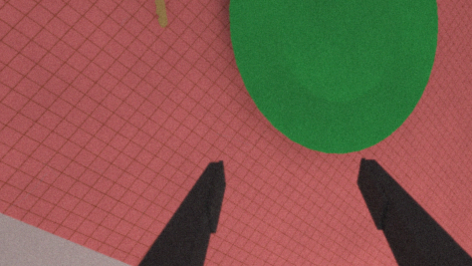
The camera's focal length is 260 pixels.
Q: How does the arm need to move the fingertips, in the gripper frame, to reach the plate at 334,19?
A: right by 2.2 inches, up by 1.9 inches and forward by 7.0 inches
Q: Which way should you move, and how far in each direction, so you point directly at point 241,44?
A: left by 1.3 inches and up by 1.4 inches
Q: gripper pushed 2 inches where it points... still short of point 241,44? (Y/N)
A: Y
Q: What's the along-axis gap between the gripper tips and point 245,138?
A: 4.3 inches
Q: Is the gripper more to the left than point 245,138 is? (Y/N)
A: N
